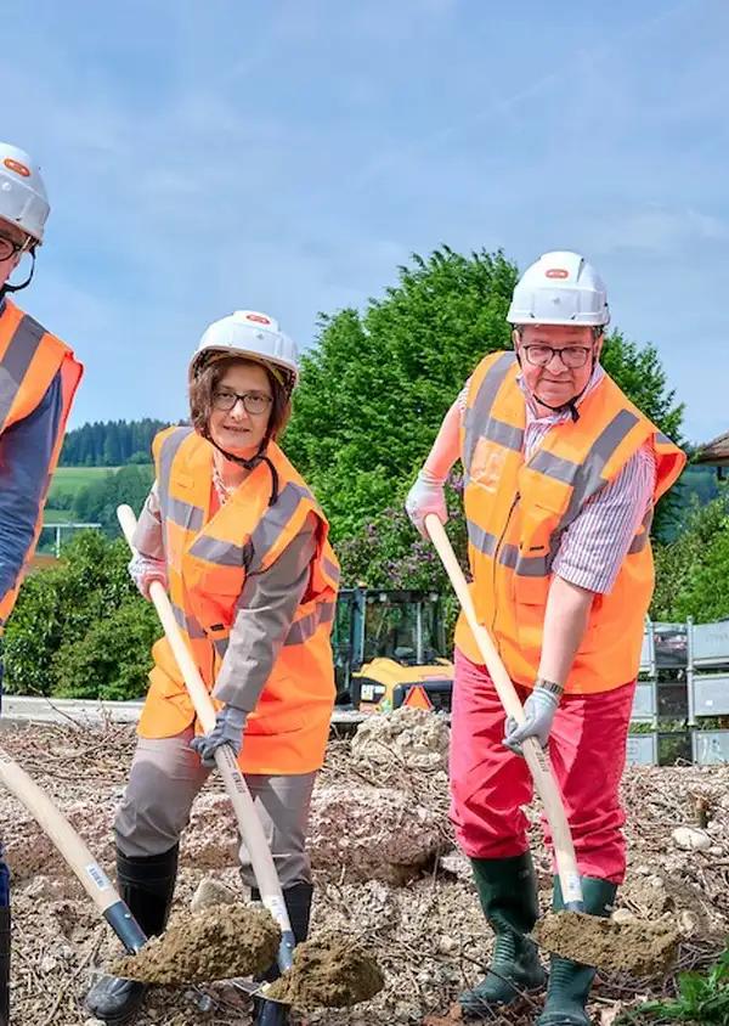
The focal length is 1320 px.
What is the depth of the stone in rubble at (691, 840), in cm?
521.7
